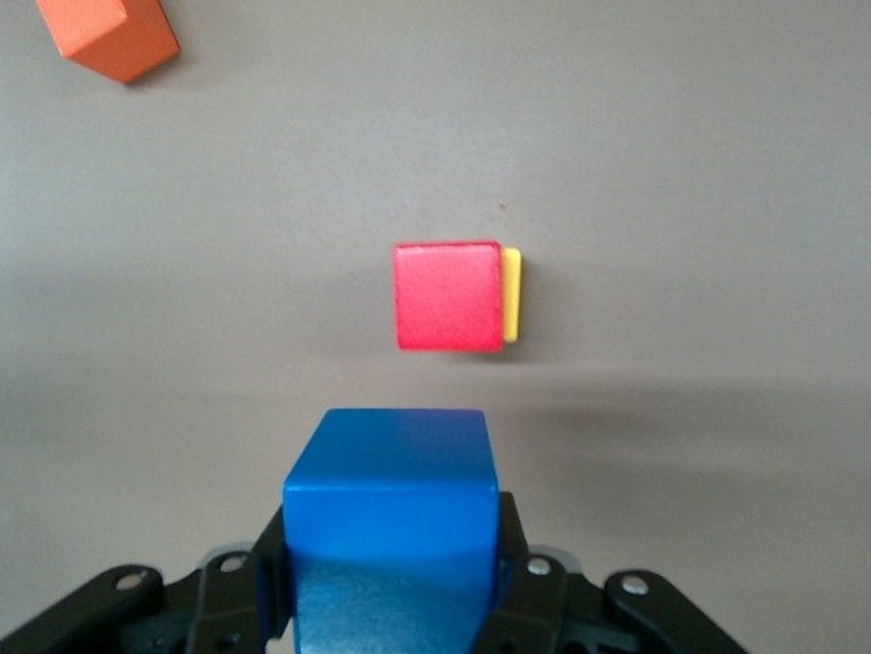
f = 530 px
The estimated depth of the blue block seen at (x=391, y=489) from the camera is 12 cm.
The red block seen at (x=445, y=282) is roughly 5 cm across.
